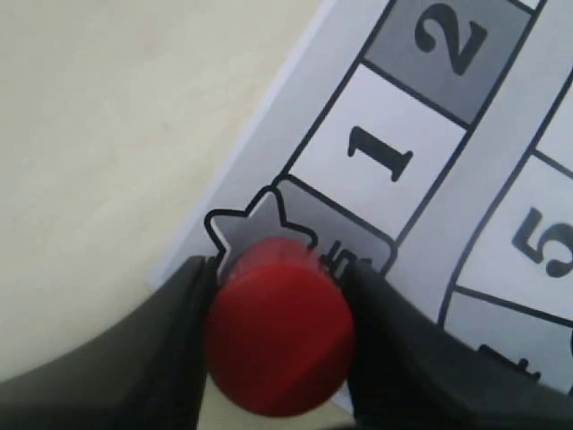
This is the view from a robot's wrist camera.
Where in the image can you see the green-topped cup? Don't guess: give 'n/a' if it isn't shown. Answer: n/a
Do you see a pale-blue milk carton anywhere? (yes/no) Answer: no
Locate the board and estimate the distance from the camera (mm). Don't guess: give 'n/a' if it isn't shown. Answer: (x=421, y=151), 152mm
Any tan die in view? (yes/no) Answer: no
